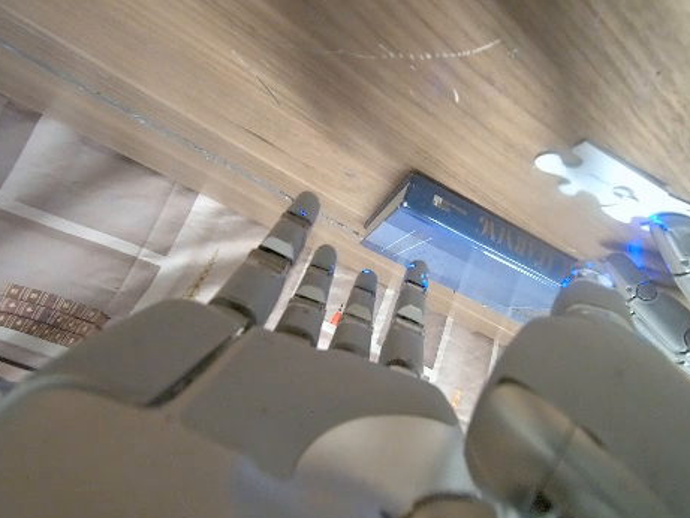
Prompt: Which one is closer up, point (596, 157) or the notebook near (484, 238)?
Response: Point (596, 157).

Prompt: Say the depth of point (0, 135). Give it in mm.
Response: 565 millimeters.

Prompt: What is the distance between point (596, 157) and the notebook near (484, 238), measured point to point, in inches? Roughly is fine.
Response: 3 inches.

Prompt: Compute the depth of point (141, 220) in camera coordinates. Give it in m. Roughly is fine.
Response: 0.60 meters.

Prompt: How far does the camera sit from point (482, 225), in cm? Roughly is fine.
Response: 21 centimeters.

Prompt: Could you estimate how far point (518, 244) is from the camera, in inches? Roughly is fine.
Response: 8 inches.

